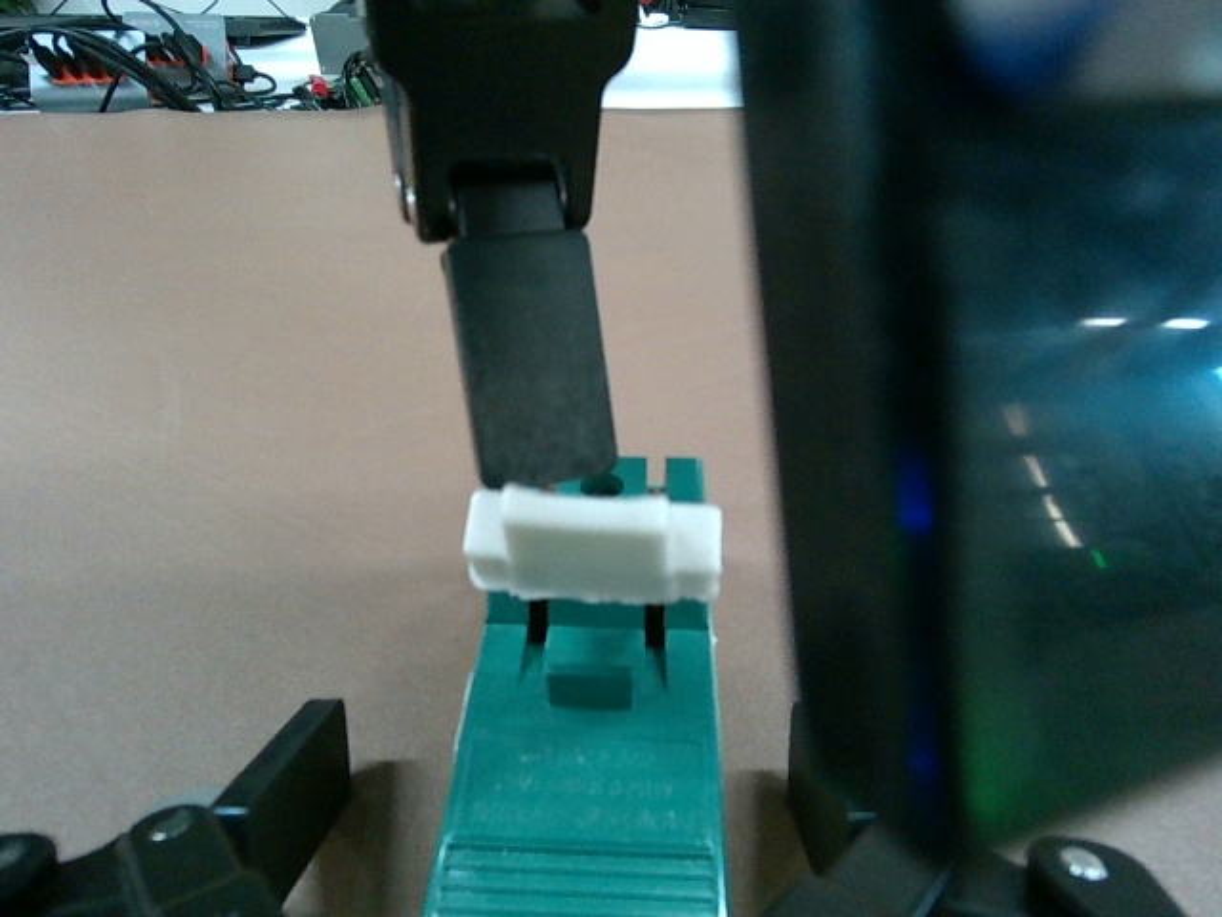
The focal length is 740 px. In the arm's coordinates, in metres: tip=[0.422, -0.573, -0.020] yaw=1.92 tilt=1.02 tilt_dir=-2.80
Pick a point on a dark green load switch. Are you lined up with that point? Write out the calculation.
Dark green load switch: at (583, 763)
Where the gripper would land if lowered straight down: (570, 746)
Error right in the image: about 0.005 m
Error up in the image: about -0.028 m
Image right, in the arm's axes = (cos(yaw), sin(yaw)) = (cos(1.92), sin(1.92)) = (-0.342, 0.940)
Image up, in the arm's axes = (-sin(yaw), cos(yaw)) = (-0.940, -0.342)
Move = error right * image right + error up * image up = 0.005 * (-0.342, 0.940) + (-0.028) * (-0.940, -0.342) = (0.025, 0.014) m
New position = tip + move = (0.422, -0.573) + (0.025, 0.014) = (0.447, -0.559) m
Length of the move = sqrt(0.025^2 + 0.014^2) = 0.029 m
Lined up (within 0.02 m)? 0.029 >= 0.02, so no
